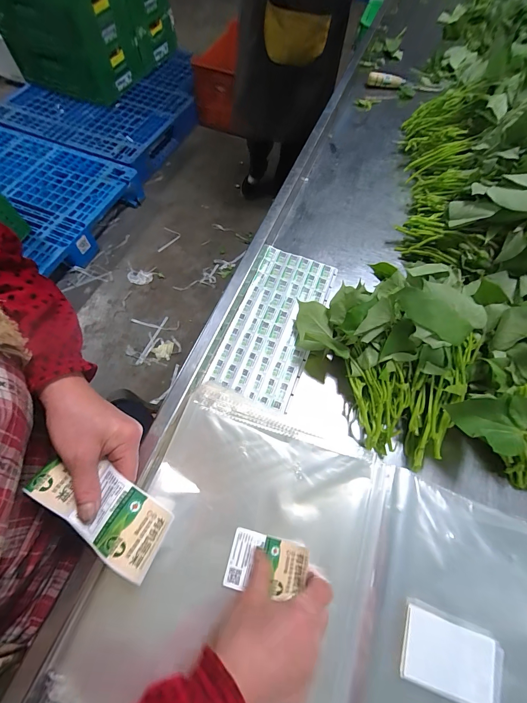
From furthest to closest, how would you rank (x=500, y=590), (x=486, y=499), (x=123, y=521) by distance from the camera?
1. (x=486, y=499)
2. (x=500, y=590)
3. (x=123, y=521)

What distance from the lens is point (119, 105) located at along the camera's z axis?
5.584 ft

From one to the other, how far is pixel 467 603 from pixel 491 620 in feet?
0.09

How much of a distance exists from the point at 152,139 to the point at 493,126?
1.69 m

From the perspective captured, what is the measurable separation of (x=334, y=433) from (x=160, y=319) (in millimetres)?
1095

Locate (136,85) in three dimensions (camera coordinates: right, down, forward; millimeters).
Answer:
(-705, -1470, 1719)

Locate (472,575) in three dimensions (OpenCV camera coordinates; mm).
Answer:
(233, 249, 345)

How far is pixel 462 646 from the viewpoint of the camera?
0.31 metres

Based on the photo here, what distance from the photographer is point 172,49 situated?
1.80 m

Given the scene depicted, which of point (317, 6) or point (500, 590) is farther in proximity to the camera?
point (317, 6)

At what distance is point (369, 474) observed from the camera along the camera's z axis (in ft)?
1.24

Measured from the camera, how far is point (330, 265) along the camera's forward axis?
1.765ft

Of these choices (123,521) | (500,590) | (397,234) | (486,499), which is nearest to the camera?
(123,521)

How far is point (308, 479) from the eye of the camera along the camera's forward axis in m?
0.38

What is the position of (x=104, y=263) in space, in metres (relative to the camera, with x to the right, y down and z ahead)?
(-0.738, -0.409, 1.441)

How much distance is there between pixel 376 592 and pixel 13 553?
0.36 metres

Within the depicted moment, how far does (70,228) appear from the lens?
4.343ft

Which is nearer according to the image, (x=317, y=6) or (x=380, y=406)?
(x=380, y=406)

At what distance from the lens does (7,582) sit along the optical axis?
29.1 cm

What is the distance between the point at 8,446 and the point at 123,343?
1.10 metres

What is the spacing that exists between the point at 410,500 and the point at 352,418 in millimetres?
119

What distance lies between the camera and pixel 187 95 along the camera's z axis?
1.74m
